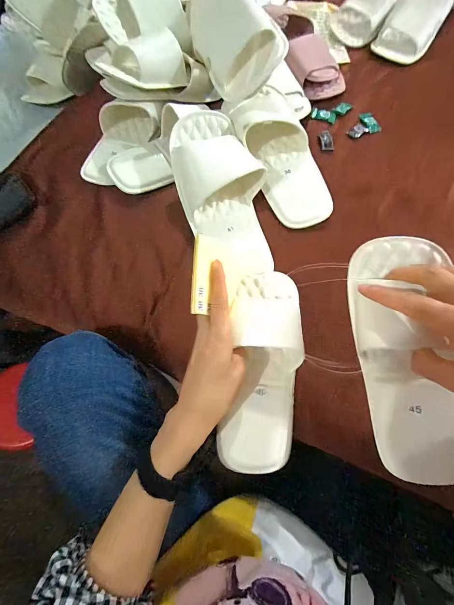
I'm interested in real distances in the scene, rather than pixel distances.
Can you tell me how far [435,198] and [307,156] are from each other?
21.5 centimetres

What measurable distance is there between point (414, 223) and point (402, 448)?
33.0 centimetres

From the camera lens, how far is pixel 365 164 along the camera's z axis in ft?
1.519

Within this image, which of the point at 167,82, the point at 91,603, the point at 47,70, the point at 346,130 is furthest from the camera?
the point at 47,70

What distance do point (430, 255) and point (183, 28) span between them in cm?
54.3

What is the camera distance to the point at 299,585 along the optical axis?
26.8 centimetres

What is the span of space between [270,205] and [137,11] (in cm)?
39.1

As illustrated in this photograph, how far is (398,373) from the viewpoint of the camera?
0.271m

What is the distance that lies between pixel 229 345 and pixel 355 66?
636 mm

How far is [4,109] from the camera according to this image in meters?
0.667

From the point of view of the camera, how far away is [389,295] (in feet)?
0.779

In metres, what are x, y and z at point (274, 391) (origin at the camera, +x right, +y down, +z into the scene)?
(0.054, 0.102, 0.316)

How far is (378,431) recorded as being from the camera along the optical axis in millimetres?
265

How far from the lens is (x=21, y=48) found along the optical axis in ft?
2.539

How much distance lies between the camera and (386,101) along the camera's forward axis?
1.717 feet

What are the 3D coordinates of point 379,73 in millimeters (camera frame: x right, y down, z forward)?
(305, -457, 550)

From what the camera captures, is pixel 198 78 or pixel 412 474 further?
pixel 198 78

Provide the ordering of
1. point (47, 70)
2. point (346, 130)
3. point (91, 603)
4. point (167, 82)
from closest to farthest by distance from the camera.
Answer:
1. point (91, 603)
2. point (167, 82)
3. point (346, 130)
4. point (47, 70)

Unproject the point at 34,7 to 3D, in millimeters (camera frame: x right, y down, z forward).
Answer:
(-394, -604, 566)

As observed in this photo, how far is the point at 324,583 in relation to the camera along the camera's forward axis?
32.7 centimetres

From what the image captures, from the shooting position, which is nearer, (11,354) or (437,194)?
(437,194)

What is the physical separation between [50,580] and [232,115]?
22.80 inches

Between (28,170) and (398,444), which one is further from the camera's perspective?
(28,170)
